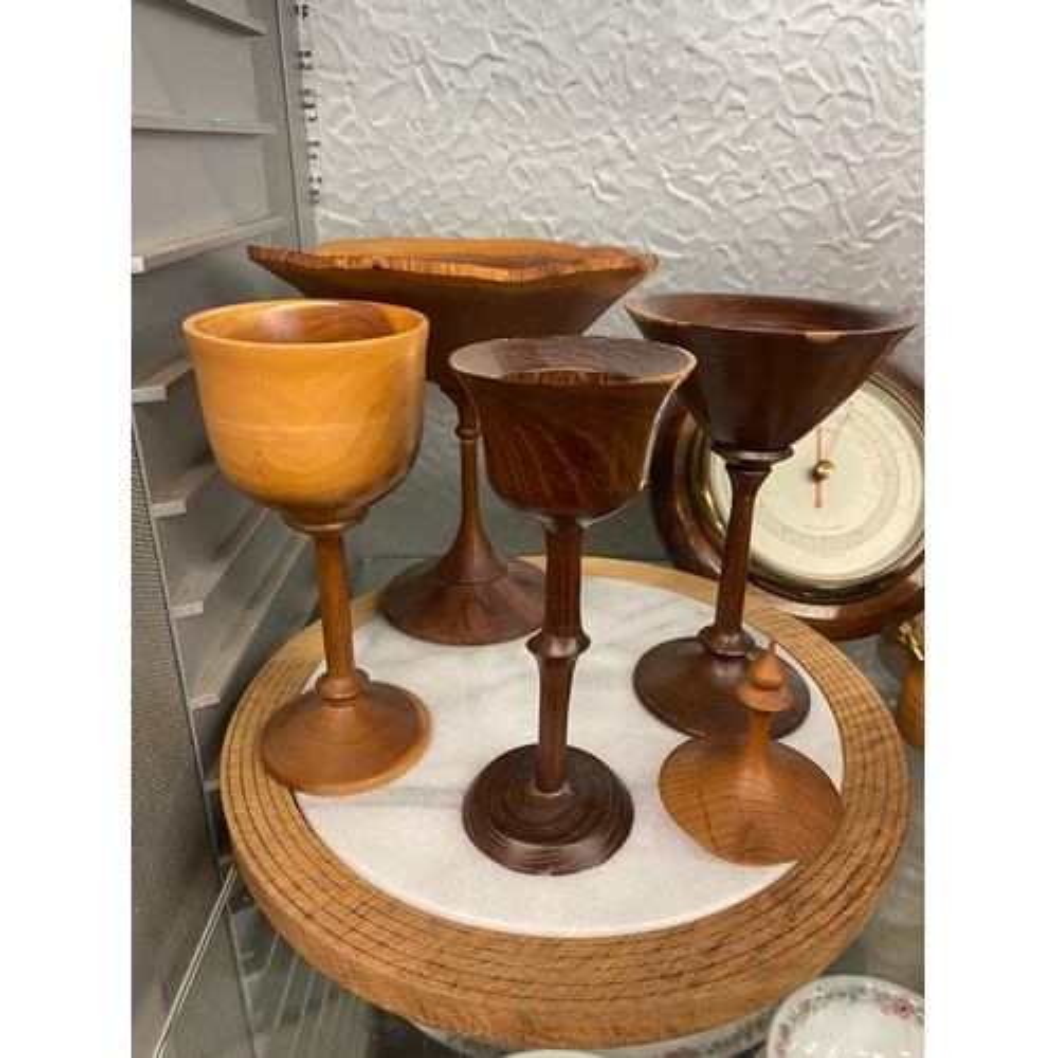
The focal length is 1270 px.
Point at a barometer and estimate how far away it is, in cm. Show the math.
Position in the image: (815, 511)
Endpoints: (652, 506), (923, 513)
Apparent size = √((923 - 652)² + (513 - 506)²) = 271 px
Physical size ≈ 13.7 cm
Depth = focal length · physical size / apparent size = 1270 · 13.7 / 271 = 64.2 cm
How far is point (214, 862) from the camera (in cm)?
51.0
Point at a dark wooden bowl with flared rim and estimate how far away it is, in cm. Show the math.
Position in the image: (752, 432)
Endpoints: (697, 733), (781, 297)
Apparent size = √((781 - 697)² + (733 - 297)²) = 444 px
Physical size ≈ 16.3 cm
Depth = focal length · physical size / apparent size = 1270 · 16.3 / 444 = 46.6 cm
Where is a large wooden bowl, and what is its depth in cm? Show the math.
Position in the image: (468, 282)
Endpoints: (248, 252), (637, 282)
Apparent size = √((637 - 248)² + (282 - 252)²) = 390 px
Physical size ≈ 14.7 cm
Depth = focal length · physical size / apparent size = 1270 · 14.7 / 390 = 47.9 cm
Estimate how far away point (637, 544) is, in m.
0.760
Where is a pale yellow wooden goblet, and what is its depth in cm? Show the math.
Position in the image: (324, 481)
Endpoints: (303, 299), (354, 790)
Apparent size = √((354 - 303)² + (790 - 299)²) = 494 px
Physical size ≈ 16.3 cm
Depth = focal length · physical size / apparent size = 1270 · 16.3 / 494 = 41.9 cm
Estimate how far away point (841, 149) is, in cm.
66.7
